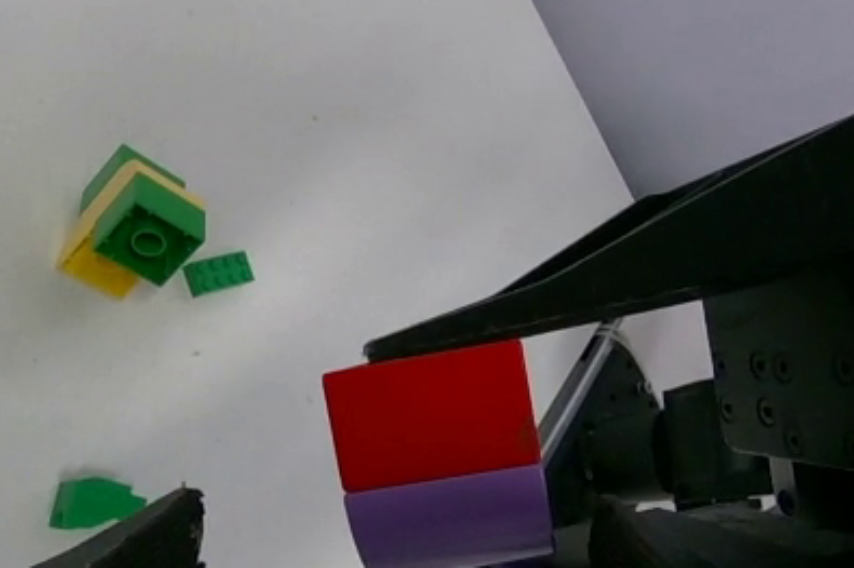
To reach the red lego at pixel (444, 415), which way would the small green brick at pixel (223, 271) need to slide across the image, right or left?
right
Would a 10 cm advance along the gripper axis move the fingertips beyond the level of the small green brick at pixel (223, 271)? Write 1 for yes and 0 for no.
0
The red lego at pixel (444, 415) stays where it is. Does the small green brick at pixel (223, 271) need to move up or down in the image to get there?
down
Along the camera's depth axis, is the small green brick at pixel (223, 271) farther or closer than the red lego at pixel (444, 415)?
farther
